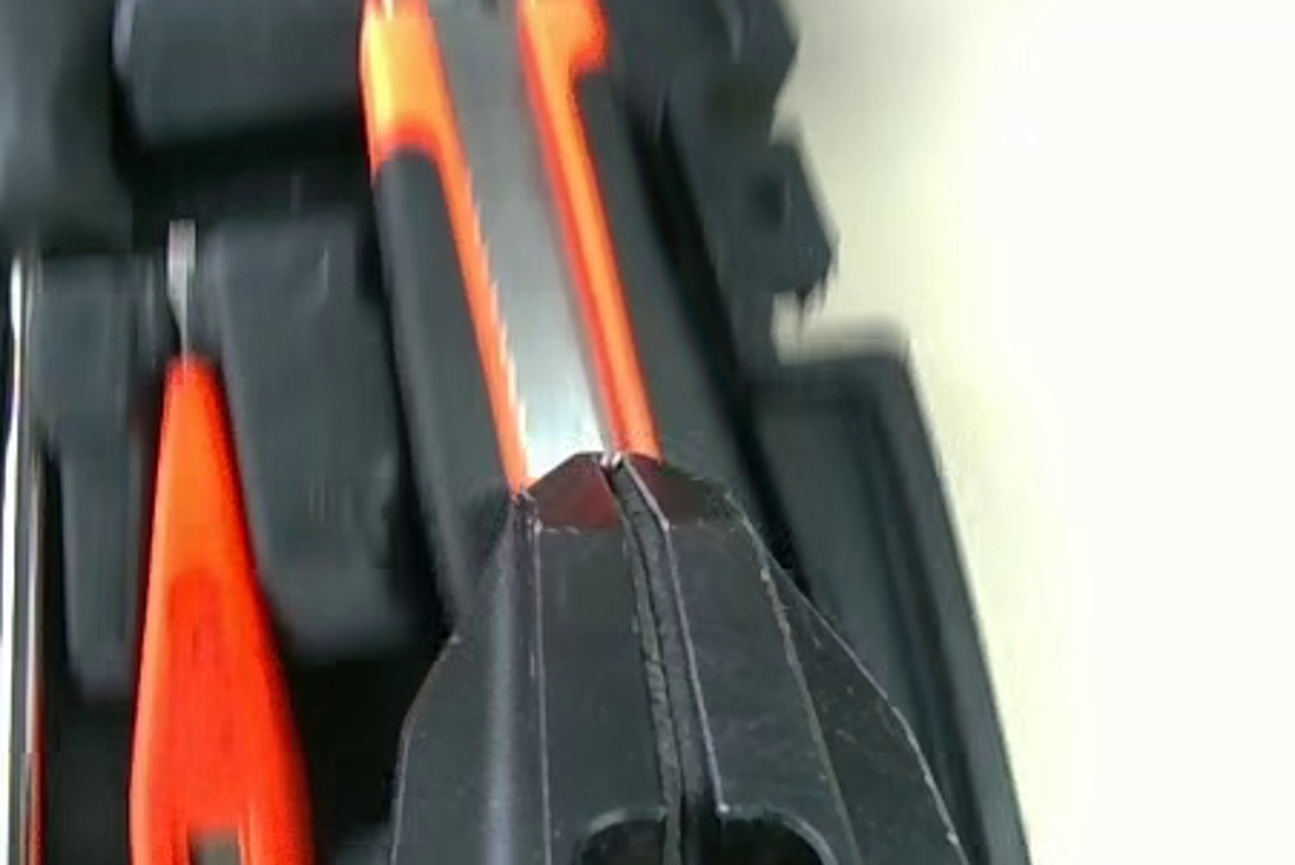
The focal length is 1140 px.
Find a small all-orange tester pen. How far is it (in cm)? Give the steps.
Position in the image: (211, 748)
Edge pixels: (134, 740), (298, 732)
Span in the image = √((298 − 134)² + (740 − 732)²) = 164 px
Actual span ≈ 1.6 cm
Depth = focal length × actual span / span in the image = 1140 × 1.6 / 164 = 11.1 cm
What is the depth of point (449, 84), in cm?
13.1
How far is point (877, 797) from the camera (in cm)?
6.1
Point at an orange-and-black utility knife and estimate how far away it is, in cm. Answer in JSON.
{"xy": [495, 260], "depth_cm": 12.2}
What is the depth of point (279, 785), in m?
0.111
